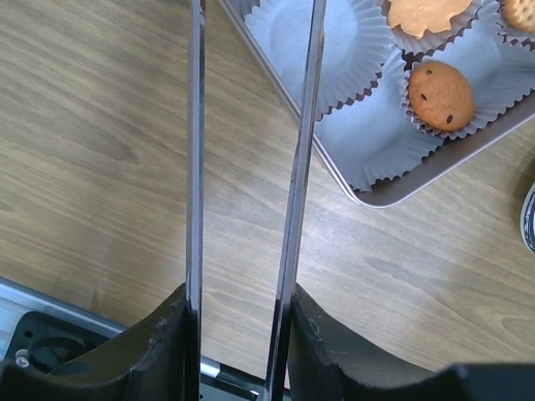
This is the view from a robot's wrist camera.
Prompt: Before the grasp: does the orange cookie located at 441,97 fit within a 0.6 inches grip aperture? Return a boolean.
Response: false

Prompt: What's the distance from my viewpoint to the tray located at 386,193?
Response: approximately 8.9 inches

